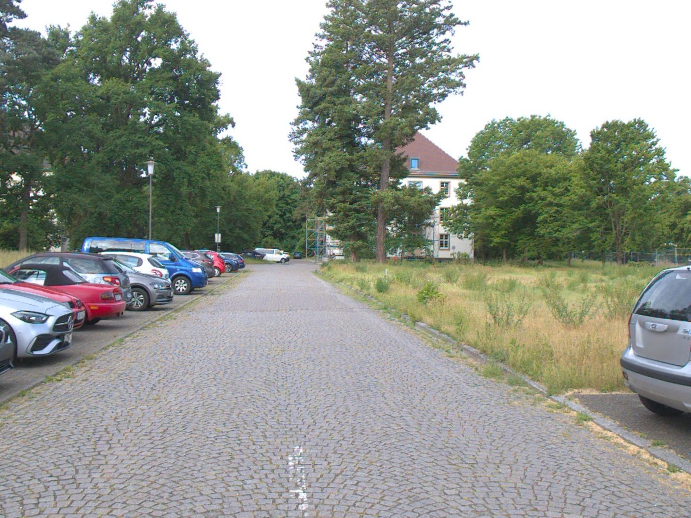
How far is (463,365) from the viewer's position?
11.1 metres

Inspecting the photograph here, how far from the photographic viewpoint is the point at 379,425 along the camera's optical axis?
22.1 ft

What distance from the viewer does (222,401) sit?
7.71 meters

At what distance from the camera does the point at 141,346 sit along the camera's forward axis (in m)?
12.5

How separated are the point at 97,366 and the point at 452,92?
189 feet

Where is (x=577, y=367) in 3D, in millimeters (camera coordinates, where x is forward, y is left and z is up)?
(9463, -2838, -1268)

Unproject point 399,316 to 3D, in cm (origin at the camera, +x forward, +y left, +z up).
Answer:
(1946, -137, -140)

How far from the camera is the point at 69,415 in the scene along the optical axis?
23.3 feet

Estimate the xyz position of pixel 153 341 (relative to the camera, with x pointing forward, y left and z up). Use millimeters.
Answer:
(13216, 3357, -1377)

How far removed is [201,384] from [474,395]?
311cm

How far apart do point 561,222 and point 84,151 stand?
46.8 meters

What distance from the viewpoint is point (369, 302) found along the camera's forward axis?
83.9 feet

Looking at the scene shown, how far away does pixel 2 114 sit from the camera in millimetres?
50631

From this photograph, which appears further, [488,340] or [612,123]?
[612,123]

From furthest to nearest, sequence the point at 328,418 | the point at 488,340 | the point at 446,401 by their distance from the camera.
the point at 488,340 → the point at 446,401 → the point at 328,418

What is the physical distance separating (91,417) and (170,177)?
7469cm

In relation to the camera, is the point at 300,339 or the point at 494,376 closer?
the point at 494,376

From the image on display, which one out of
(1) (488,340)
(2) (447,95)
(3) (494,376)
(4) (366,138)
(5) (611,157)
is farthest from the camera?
(4) (366,138)

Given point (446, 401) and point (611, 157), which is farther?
point (611, 157)

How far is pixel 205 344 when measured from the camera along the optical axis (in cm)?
1263

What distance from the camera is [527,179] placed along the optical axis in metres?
75.7

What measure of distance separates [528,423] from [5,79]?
5116 centimetres

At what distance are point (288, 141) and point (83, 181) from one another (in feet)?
64.4
